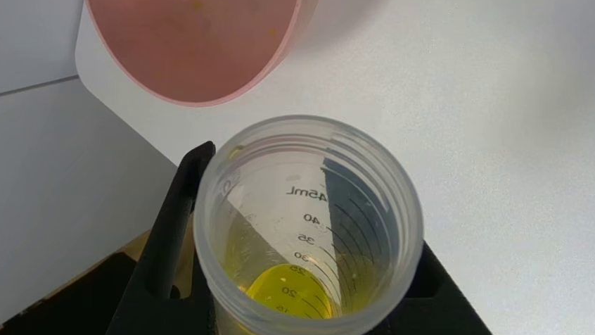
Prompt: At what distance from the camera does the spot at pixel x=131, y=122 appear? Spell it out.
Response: thirty-nine centimetres

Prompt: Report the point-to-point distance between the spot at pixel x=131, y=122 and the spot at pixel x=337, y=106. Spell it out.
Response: nineteen centimetres

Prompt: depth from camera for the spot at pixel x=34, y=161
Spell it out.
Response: forty-four centimetres

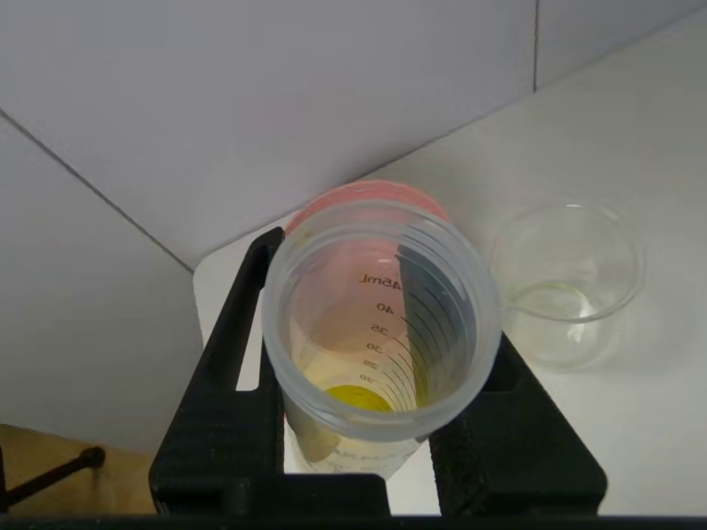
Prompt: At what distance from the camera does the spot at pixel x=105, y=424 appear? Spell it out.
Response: seventy-eight centimetres

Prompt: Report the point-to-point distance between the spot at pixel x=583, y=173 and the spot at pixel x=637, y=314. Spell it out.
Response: thirteen centimetres

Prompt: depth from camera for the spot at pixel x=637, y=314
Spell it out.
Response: thirty-eight centimetres

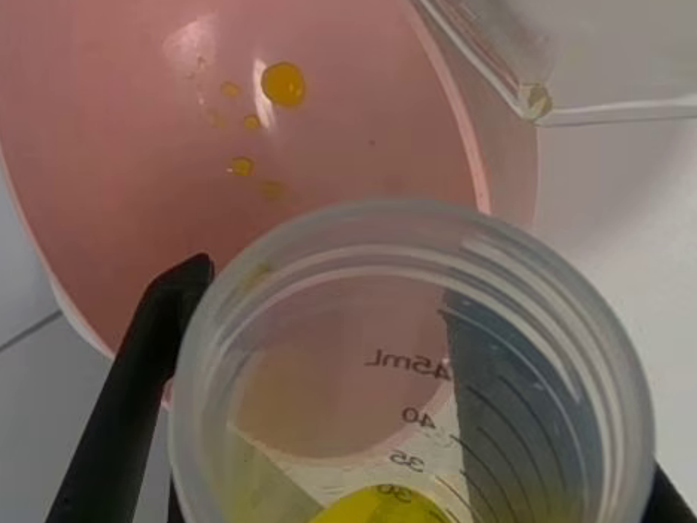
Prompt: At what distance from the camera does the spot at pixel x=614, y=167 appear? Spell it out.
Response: twenty-six centimetres

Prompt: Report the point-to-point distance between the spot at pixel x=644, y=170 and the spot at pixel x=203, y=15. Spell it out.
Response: thirteen centimetres

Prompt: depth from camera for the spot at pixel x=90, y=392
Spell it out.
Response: fifty centimetres

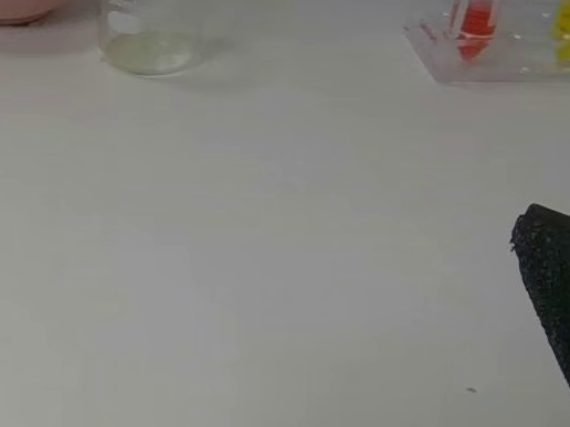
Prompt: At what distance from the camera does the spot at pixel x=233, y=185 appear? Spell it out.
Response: forty-one centimetres

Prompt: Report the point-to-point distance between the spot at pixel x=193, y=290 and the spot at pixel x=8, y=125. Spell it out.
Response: eighteen centimetres

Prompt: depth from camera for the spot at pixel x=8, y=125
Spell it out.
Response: forty-three centimetres

